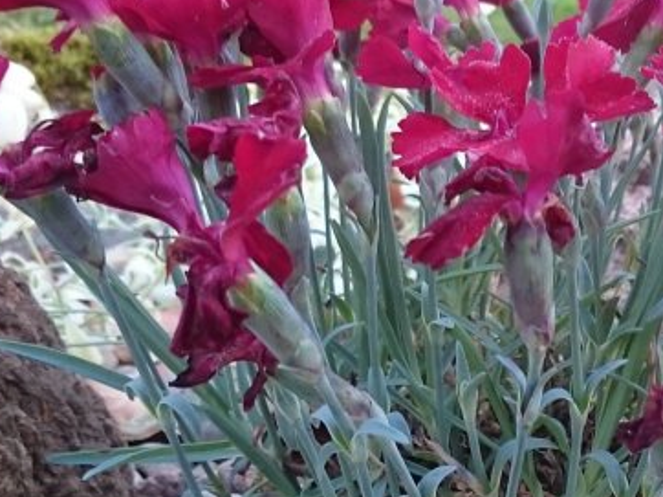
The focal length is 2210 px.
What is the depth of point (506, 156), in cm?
31.9
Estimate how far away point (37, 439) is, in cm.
44.8
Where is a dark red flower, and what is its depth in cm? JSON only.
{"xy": [517, 180], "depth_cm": 32.9}
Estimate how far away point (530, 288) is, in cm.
33.2
